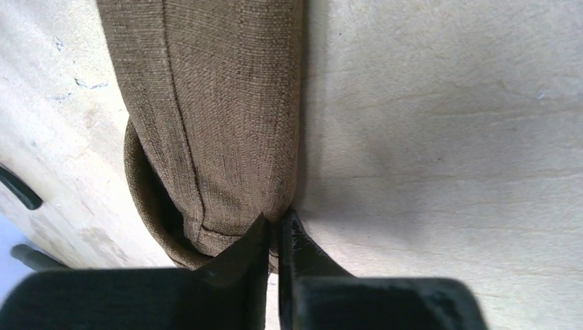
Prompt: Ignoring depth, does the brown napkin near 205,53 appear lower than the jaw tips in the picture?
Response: no

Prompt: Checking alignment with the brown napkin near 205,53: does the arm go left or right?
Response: left

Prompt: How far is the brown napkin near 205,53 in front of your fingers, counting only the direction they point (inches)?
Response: 0.7 inches

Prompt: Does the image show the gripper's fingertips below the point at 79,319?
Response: no

